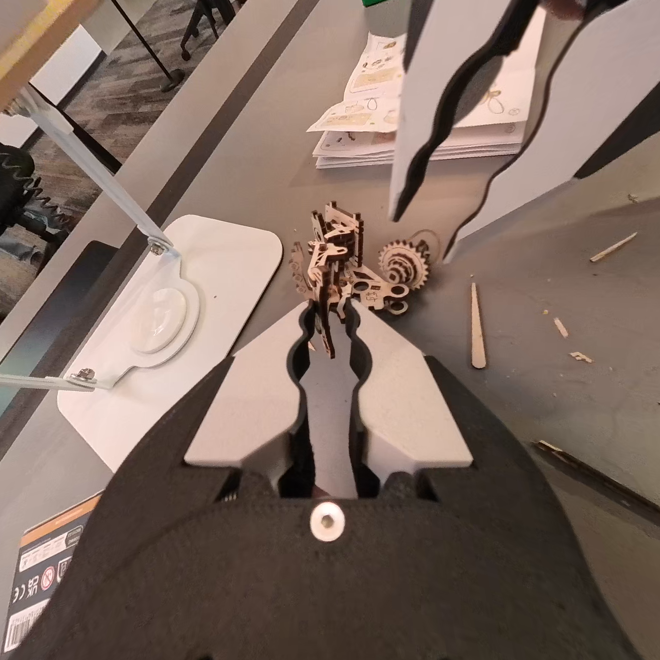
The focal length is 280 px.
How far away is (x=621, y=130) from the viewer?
0.268 feet

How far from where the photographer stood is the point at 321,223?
0.180m

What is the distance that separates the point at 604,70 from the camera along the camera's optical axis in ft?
0.255

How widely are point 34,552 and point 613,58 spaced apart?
14.34 inches

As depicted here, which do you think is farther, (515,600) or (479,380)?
(479,380)

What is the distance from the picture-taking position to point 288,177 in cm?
27.3

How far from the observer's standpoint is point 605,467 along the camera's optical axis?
0.405ft

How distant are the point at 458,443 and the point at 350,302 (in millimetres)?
75

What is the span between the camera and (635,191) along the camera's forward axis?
0.161m

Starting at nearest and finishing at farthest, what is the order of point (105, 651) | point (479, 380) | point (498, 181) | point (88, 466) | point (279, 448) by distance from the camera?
point (105, 651), point (279, 448), point (498, 181), point (479, 380), point (88, 466)

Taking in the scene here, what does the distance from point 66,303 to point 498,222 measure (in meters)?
0.436

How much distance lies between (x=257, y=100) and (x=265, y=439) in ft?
1.410

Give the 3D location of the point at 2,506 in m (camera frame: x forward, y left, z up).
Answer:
(0.241, 0.285, -0.153)

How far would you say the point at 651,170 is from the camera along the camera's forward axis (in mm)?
162

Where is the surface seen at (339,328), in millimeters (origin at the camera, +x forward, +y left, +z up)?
(195, -7, 1)

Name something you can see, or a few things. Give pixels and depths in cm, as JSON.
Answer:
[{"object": "grey table", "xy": [535, 410], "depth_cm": 13.9}]

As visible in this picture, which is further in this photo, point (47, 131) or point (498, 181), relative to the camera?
point (47, 131)

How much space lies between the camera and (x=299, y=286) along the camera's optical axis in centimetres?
16.5
